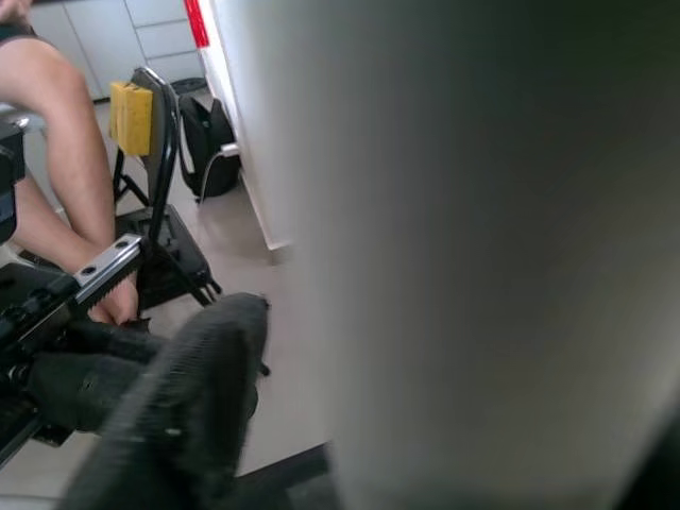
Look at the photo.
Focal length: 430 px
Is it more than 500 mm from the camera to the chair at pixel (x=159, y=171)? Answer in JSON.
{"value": true}
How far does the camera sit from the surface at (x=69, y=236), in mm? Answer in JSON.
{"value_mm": 805}
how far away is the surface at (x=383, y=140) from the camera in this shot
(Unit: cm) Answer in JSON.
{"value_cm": 6.5}
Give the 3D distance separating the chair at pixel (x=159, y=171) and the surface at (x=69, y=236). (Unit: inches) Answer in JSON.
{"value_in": 8.8}
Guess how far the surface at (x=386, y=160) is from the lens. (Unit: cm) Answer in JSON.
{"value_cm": 6.6}
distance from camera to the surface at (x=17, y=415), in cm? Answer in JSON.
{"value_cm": 15.2}
